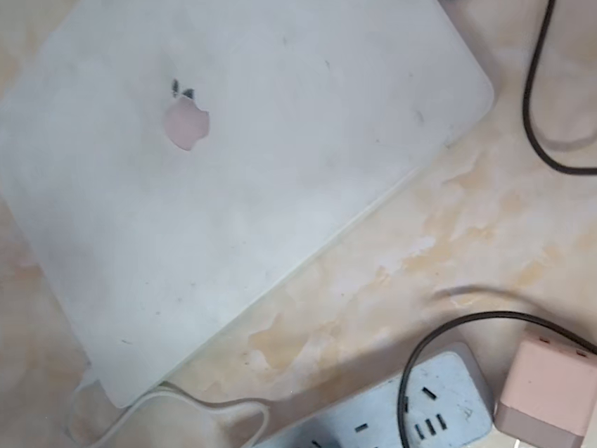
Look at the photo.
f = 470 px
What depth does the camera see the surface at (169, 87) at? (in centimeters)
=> Approx. 33.4 centimeters
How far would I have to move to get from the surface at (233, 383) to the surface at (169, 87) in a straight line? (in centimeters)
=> Approx. 17.8 centimeters
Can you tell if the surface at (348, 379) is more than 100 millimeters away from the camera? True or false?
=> True
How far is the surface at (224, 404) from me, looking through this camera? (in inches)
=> Approx. 12.7 inches
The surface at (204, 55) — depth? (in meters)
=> Approx. 0.321 meters
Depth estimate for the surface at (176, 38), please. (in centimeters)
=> Approx. 33.2 centimeters
